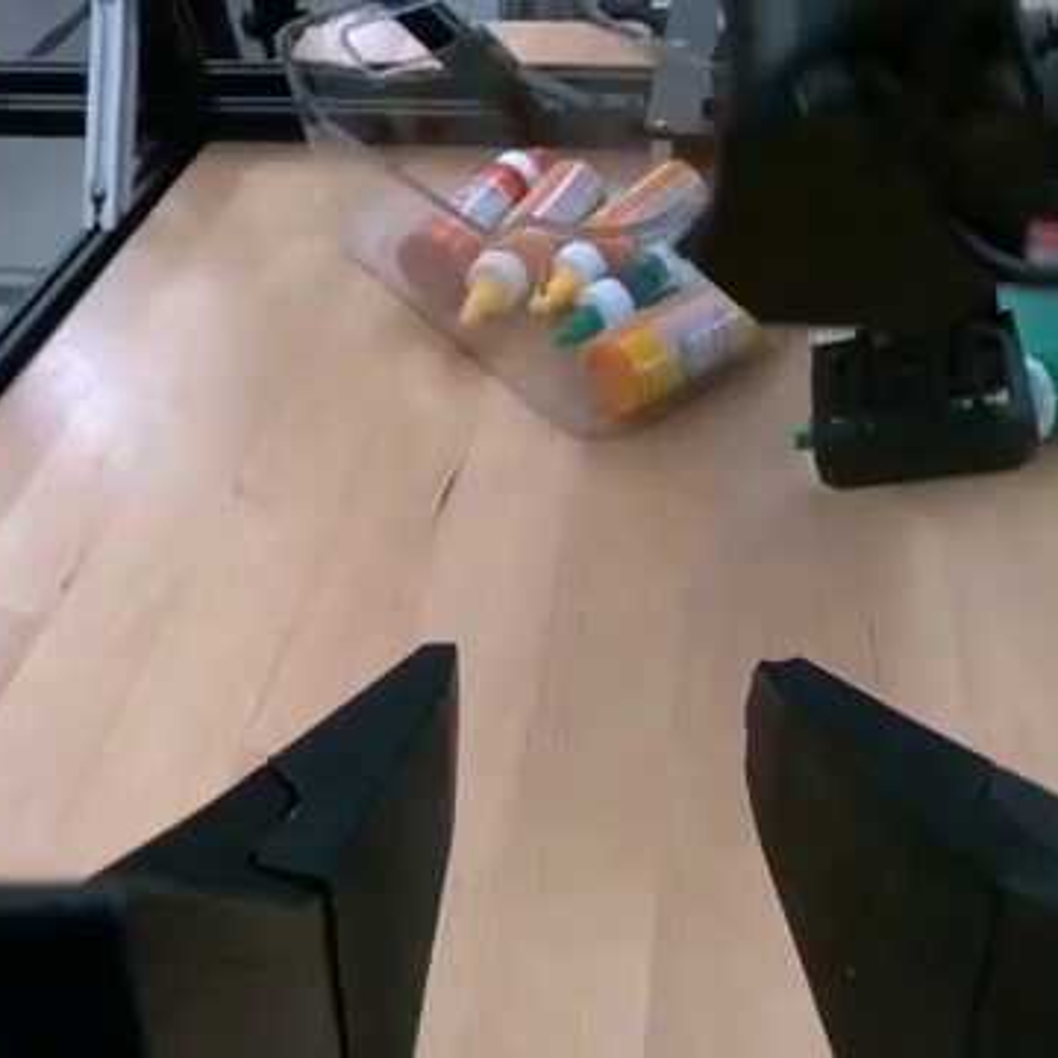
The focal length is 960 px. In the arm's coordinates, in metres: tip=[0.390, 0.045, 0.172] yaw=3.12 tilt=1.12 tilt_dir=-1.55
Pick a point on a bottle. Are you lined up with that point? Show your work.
Bottle: pixel (498, 283)
Where the gripper would land if lowered vertically: below the image
Gap right in the image ≈ -0.032 m
Gap up in the image ≈ 0.294 m
Image right, in the arm's axes = (cos(yaw), sin(yaw)) = (cos(3.12), sin(3.12)) = (-1.000, 0.022)
Image up, in the arm's axes = (-sin(yaw), cos(yaw)) = (-0.022, -1.000)
Move = gap right · image right + gap up · image up = -0.032 · (-1.000, 0.022) + 0.294 · (-0.022, -1.000) = (0.026, -0.295) m
Target = tip + move = (0.390, 0.045) + (0.026, -0.295) = (0.416, -0.250) m
Distance to move = √(0.026² + (-0.295)²) = 0.296 m
Lined up (within 0.02 m)? 0.296 ≥ 0.02, so no
